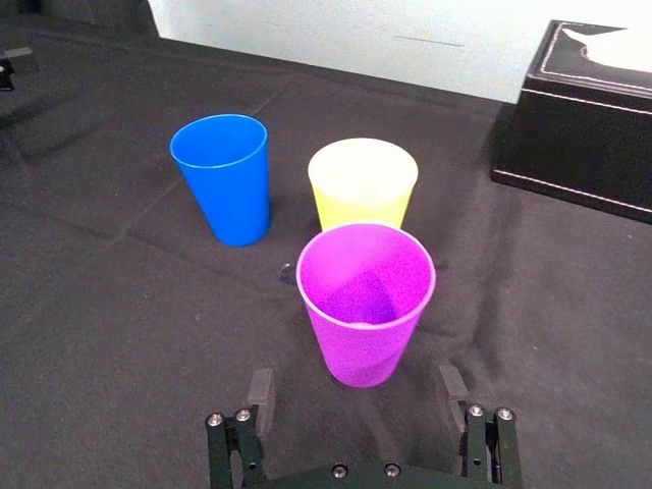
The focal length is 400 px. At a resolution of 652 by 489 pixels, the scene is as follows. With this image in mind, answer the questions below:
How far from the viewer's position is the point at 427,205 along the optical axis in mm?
339

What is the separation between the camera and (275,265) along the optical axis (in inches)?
11.74

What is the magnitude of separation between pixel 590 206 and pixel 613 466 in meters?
0.206

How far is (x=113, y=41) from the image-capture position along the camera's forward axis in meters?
0.608

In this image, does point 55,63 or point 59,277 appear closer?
point 59,277

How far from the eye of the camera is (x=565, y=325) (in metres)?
0.257

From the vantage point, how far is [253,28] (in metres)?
0.836

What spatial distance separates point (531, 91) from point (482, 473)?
0.266 meters

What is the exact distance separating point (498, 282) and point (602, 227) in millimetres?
110

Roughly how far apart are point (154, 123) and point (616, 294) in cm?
45.7

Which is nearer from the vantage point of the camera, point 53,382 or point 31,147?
point 53,382

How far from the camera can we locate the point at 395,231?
0.662 feet

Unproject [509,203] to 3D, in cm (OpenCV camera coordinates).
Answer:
(15.2, -4.0, 33.7)

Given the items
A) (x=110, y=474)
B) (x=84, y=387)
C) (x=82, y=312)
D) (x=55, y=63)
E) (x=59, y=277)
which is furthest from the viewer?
(x=55, y=63)

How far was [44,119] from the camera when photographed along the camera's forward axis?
0.453m

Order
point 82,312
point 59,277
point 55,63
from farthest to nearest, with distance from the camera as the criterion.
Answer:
point 55,63 → point 59,277 → point 82,312

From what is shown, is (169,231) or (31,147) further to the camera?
(31,147)

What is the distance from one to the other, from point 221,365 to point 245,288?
0.193 feet

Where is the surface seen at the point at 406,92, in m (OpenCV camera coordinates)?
(0.090, -0.187, 0.470)

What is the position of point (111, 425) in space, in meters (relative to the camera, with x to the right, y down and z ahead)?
(-0.122, 0.098, 0.222)

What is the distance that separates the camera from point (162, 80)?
1.677 ft

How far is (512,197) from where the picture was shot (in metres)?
0.342

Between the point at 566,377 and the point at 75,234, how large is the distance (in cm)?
37.0
